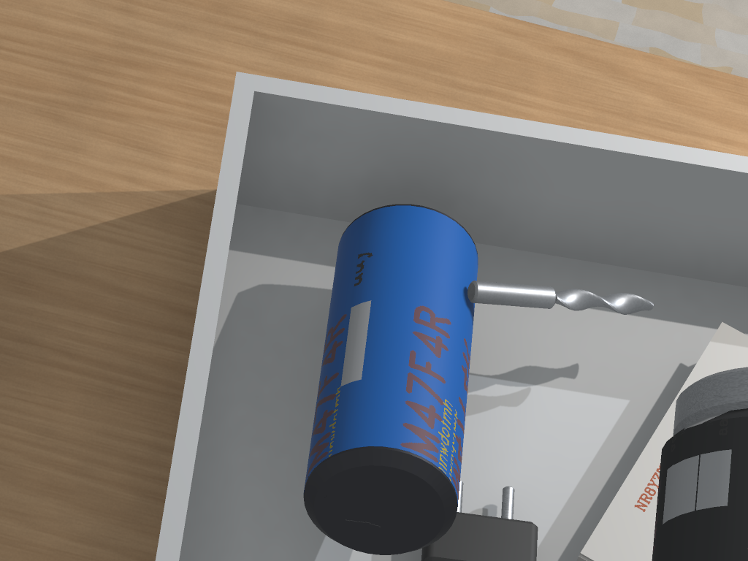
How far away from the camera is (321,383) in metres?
0.970

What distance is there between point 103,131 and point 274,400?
0.139 metres

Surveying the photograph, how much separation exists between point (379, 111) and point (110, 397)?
145 millimetres

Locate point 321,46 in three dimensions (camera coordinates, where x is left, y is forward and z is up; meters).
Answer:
(0.022, 1.120, 0.096)

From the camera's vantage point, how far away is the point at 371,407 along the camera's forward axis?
0.937 meters

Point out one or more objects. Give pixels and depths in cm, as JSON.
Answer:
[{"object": "charger", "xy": [486, 536], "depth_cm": 98.2}]

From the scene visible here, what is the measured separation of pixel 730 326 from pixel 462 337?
13.6 cm

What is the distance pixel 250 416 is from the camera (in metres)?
1.014

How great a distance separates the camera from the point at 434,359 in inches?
37.82

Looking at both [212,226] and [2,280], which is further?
[2,280]

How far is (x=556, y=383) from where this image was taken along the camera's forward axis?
3.416 feet

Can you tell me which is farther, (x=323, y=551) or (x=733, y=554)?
(x=323, y=551)

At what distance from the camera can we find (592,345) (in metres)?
1.053

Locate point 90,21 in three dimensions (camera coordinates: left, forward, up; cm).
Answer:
(11.5, 111.1, 10.5)

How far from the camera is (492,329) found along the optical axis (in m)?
1.051

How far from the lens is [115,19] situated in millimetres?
1113

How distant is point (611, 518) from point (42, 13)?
1.043 ft

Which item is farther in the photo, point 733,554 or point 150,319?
point 150,319
